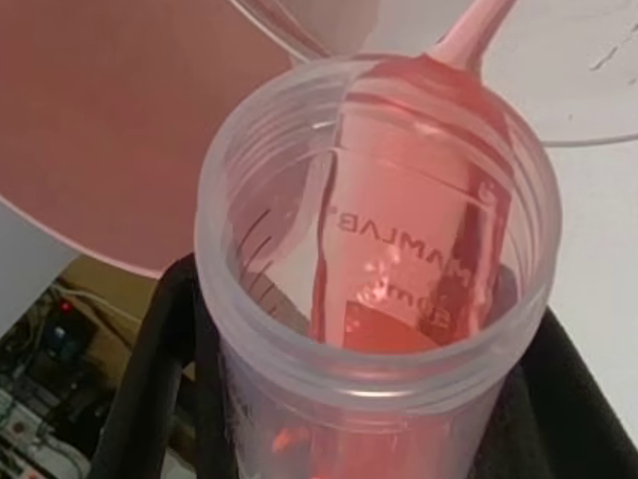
The distance separating the surface at (2, 129) and the surface at (39, 177) is roughly 0.7 in.
The z-distance from the camera to the surface at (44, 171) is 10.1 in.
The range from the camera to the surface at (189, 57) is 10.3 in.
From the lens, the surface at (39, 177) is about 10.1 in away.
The actual distance between the surface at (14, 21) and the surface at (98, 197) is close to 2.1 in.
